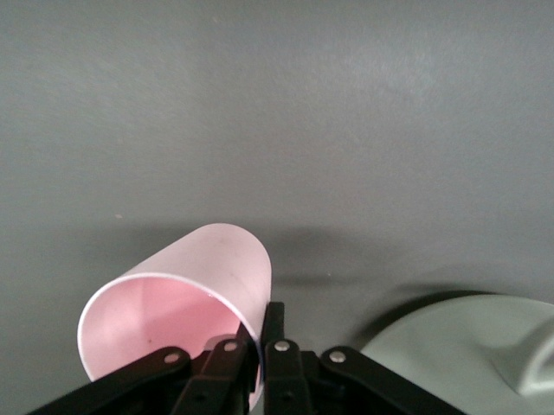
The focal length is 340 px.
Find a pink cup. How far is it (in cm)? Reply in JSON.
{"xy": [187, 298], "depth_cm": 20.8}
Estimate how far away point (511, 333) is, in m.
0.18
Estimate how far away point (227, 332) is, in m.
0.21
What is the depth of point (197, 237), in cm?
17.7
